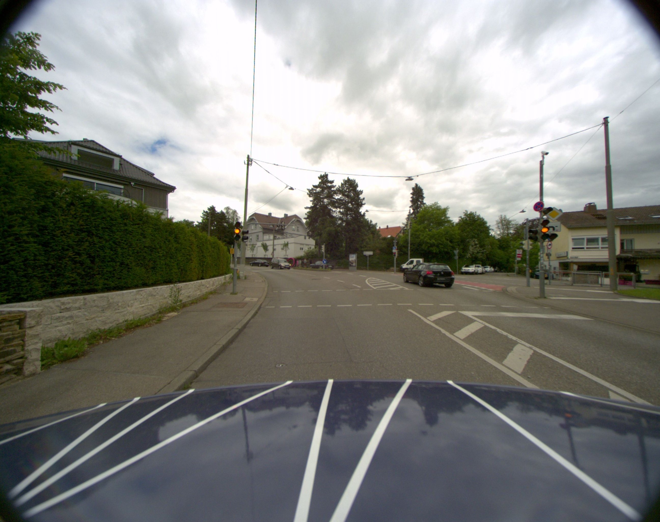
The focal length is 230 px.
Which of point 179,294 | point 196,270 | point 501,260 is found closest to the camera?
point 179,294

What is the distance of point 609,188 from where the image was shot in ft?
44.5

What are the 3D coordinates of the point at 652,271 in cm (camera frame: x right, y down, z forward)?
(3928, 100, 2833)

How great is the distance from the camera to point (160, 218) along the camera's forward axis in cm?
735

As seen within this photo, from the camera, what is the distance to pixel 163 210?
2772 centimetres

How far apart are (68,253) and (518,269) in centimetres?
5434

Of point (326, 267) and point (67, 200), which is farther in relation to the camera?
point (326, 267)

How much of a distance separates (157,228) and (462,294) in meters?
12.9

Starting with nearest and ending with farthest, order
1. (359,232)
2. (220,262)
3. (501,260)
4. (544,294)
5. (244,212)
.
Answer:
(544,294), (220,262), (244,212), (359,232), (501,260)

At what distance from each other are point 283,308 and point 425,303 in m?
5.40

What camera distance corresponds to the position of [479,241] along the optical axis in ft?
135

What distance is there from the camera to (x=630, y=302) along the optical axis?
30.3 feet

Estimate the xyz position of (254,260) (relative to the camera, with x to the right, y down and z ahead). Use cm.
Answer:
(-1866, -84, 5644)

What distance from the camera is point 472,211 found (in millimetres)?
43134

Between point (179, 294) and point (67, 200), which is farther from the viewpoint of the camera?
point (179, 294)

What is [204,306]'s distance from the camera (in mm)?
8088

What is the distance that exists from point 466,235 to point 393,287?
99.8 feet

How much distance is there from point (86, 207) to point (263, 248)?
59437 millimetres

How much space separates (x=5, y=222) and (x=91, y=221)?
1493 millimetres

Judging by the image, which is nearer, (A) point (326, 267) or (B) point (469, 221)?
(A) point (326, 267)

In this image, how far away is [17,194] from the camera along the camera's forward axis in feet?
11.8

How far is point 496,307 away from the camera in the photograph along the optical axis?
850 centimetres

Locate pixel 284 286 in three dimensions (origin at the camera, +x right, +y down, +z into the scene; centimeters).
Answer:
(-305, 149, 1493)
